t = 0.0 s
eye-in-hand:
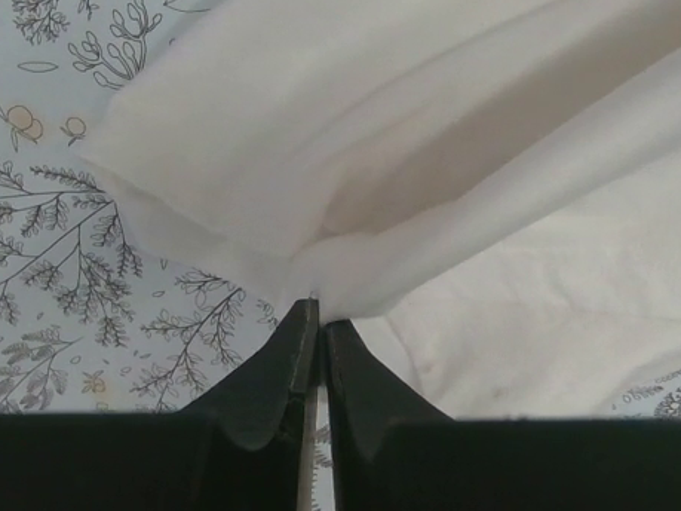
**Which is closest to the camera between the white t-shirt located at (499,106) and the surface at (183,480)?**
The surface at (183,480).

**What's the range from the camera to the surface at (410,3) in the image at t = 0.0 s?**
174 millimetres.

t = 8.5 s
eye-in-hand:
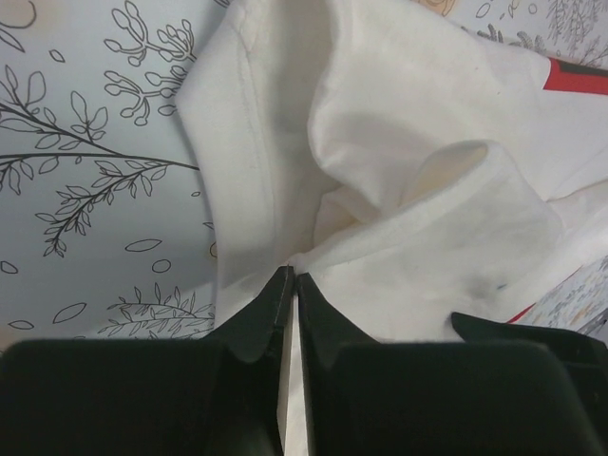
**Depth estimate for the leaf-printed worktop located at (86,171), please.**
104 millimetres.

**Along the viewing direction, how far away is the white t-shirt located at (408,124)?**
156 millimetres.

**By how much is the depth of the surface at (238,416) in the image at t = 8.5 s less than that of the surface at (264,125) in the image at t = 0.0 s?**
154 millimetres.

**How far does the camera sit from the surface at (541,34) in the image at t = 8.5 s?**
191 millimetres.

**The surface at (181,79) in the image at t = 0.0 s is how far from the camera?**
190 millimetres.

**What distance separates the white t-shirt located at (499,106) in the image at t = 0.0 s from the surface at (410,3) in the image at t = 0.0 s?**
43 millimetres.

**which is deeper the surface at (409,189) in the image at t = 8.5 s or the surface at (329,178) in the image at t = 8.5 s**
The surface at (329,178) in the image at t = 8.5 s.

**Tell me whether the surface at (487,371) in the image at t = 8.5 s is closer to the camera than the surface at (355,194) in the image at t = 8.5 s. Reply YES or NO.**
YES.

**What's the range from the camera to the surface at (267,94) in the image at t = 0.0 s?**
191 millimetres.

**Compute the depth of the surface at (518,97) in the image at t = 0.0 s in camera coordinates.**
185 millimetres.

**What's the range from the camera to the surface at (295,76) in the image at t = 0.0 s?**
187 millimetres.

